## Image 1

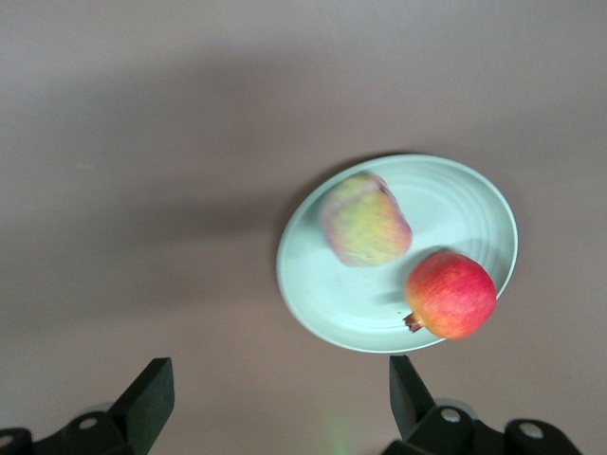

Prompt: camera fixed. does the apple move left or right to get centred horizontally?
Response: left

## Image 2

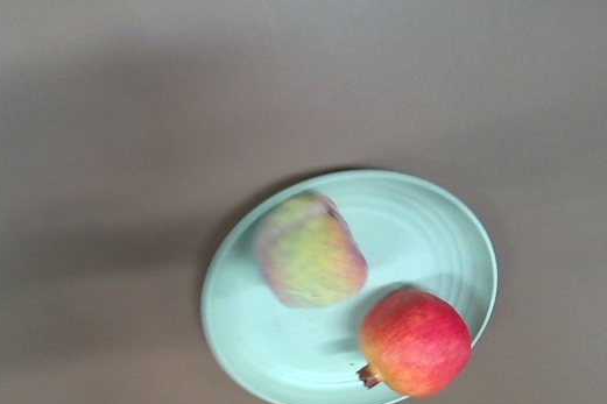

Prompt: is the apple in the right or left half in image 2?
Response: right

